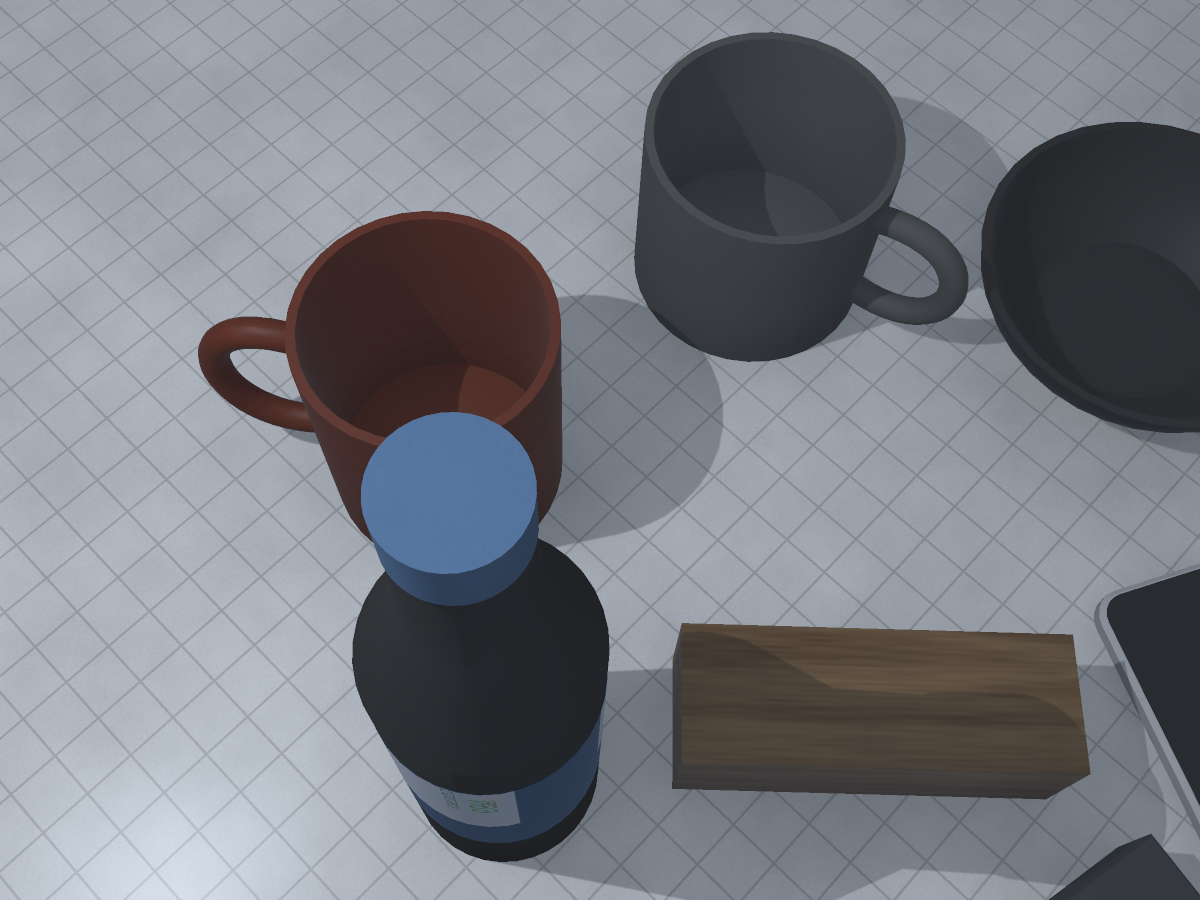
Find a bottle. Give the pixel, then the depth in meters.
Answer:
(479, 641), 0.259 meters

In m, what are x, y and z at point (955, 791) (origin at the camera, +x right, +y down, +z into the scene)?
(0.114, 0.109, 0.431)

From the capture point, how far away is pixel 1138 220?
523 millimetres

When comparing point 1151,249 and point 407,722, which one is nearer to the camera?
point 407,722

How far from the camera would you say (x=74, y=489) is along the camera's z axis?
0.48 meters

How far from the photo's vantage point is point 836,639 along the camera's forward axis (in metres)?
0.42

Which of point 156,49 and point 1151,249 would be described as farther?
point 156,49

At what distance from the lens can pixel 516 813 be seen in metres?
0.35

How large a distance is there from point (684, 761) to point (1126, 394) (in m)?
0.23

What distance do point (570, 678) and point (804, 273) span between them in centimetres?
20.5

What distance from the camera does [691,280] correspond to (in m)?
0.47

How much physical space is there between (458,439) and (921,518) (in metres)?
0.28

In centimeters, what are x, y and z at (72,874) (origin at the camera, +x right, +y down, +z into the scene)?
(-16.6, 13.3, 42.3)

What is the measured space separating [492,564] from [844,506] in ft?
0.90

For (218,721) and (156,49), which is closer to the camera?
(218,721)

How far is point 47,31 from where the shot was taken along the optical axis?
56.3cm

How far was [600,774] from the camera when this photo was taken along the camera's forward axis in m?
0.44

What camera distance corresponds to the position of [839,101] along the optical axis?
48.2 centimetres
